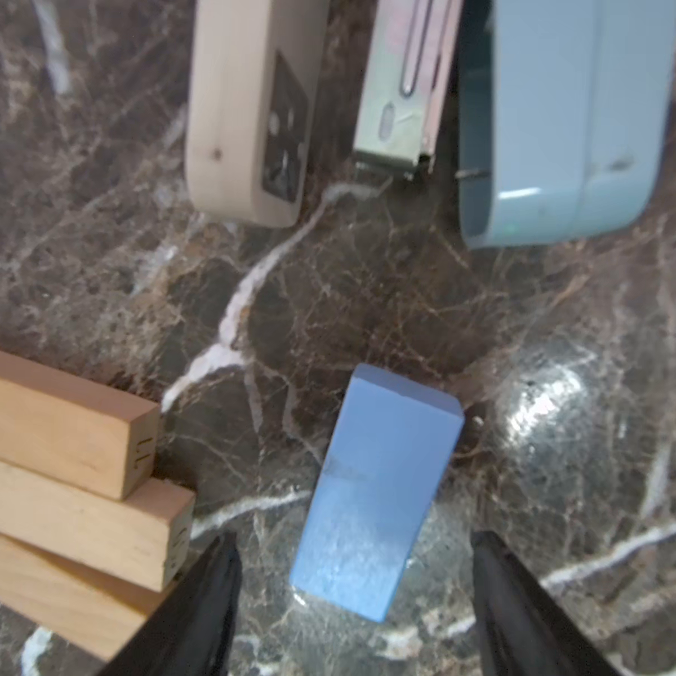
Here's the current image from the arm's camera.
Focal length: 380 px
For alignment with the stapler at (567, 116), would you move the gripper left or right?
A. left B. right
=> B
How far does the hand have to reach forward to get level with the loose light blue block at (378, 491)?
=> 0.008 m.
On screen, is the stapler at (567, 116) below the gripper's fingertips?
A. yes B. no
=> B
